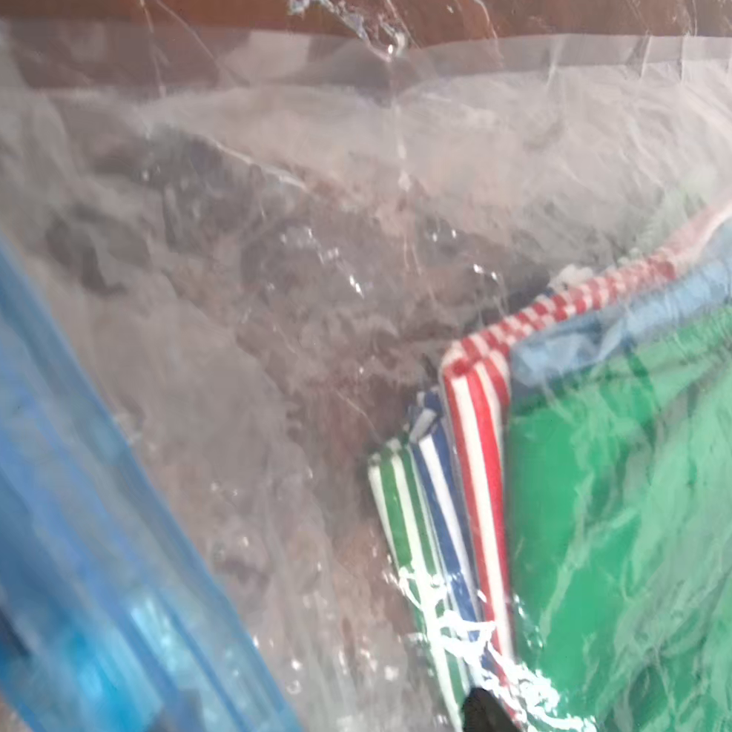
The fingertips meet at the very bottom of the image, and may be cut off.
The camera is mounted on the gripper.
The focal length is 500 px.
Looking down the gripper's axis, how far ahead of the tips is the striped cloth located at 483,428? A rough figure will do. About 7 cm.
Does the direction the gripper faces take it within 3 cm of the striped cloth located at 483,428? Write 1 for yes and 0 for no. 0
